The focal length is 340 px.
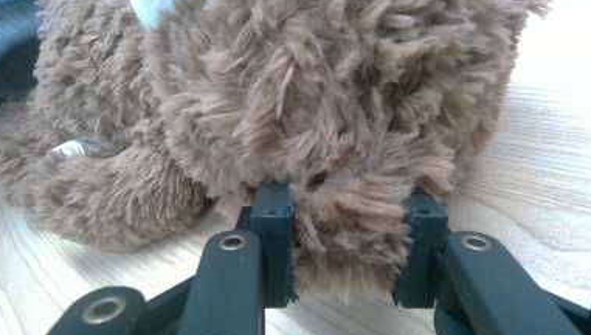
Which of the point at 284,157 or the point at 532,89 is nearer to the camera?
the point at 284,157

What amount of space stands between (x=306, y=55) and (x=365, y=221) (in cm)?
3.9

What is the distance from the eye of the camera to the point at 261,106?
79mm

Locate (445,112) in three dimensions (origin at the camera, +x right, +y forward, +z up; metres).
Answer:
(0.036, 0.079, 0.013)

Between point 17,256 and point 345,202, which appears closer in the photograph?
point 345,202

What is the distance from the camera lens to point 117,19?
15.4 cm

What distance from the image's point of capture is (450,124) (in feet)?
0.262

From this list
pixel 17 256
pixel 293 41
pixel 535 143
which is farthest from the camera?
pixel 17 256

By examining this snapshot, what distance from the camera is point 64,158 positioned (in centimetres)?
16.8

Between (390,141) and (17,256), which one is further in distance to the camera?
(17,256)

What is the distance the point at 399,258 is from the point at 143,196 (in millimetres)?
120

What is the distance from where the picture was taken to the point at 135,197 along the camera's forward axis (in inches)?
6.02

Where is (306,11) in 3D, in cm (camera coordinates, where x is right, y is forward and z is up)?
(0.2, 7.4, 3.4)

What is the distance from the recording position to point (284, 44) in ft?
0.247

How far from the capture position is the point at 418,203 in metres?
0.076

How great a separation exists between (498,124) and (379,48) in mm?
102

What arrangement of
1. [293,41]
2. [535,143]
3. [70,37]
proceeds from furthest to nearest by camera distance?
1. [70,37]
2. [535,143]
3. [293,41]

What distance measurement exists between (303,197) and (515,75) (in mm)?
141

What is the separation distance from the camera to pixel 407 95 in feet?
0.253

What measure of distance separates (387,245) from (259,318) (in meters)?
0.036

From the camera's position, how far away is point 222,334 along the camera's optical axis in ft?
0.154

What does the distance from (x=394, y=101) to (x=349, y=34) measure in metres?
0.018

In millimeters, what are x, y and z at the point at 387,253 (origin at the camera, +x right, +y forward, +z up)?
(21, 76, -20)
